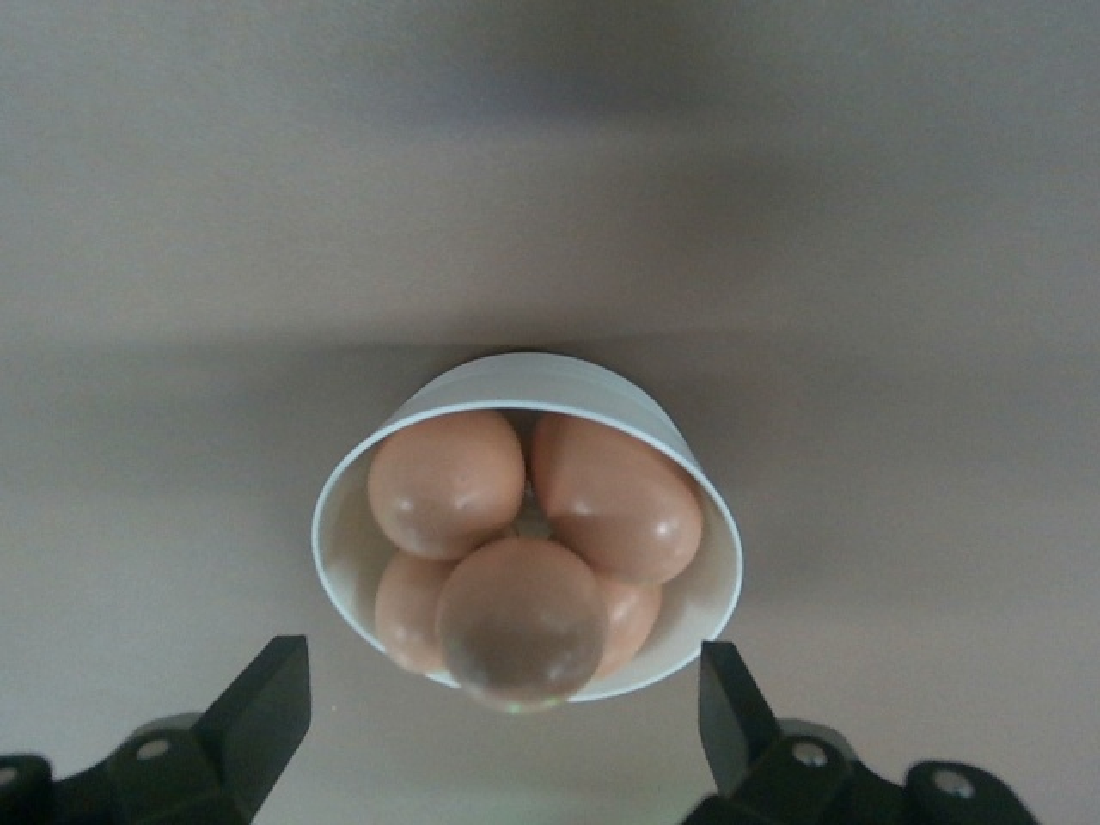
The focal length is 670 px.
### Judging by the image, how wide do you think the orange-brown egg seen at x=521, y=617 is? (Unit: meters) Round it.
0.04

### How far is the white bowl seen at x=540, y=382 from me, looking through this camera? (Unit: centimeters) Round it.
18

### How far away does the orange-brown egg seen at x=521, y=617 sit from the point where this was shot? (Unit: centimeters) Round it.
16

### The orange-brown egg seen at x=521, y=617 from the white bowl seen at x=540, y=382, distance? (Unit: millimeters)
60

